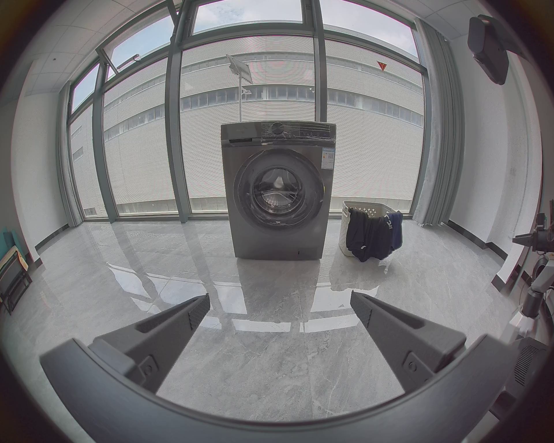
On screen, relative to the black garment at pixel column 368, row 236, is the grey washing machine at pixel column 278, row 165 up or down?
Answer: up
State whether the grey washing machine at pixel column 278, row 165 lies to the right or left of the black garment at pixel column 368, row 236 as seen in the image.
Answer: left
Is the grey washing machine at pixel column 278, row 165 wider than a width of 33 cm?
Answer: yes
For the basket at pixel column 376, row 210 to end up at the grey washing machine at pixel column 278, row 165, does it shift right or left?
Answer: left
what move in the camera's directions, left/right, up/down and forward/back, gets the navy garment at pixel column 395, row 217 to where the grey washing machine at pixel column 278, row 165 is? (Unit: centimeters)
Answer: left 76.5 cm, up 26.2 cm and back 7.9 cm
